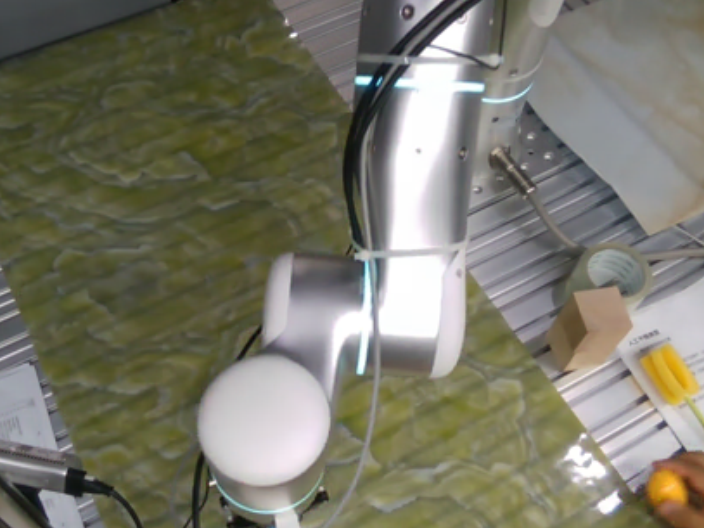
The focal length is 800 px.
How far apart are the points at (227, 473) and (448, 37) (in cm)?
34.7
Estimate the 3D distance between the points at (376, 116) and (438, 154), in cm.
5.5
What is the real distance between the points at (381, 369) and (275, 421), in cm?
14.6
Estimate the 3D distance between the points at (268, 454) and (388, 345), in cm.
15.3
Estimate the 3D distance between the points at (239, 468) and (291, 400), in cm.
5.6
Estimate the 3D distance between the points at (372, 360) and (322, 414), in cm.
11.3
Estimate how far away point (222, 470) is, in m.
0.545
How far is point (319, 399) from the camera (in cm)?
54.5
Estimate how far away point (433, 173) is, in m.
0.603
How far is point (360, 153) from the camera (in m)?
0.622
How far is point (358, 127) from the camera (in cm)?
62.1
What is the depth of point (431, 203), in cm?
61.0
